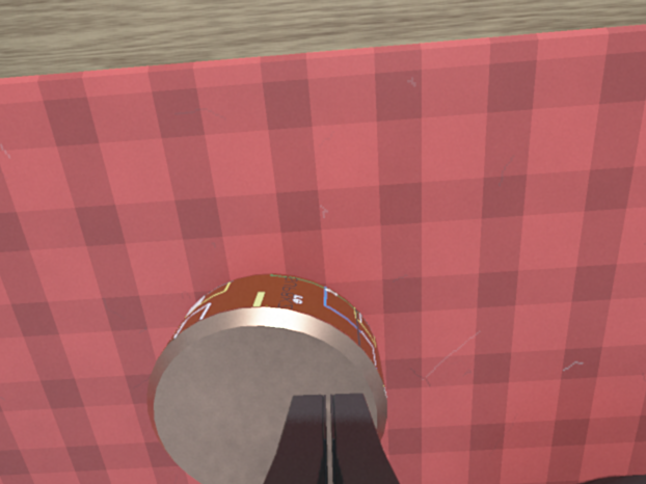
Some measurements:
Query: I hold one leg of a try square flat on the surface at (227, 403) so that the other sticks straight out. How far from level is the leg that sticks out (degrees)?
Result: ~90°.
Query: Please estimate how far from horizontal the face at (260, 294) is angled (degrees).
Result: ~90°.
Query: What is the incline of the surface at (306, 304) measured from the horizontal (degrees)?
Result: ~90°.
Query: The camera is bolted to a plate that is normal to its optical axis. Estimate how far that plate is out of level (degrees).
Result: ~20°.
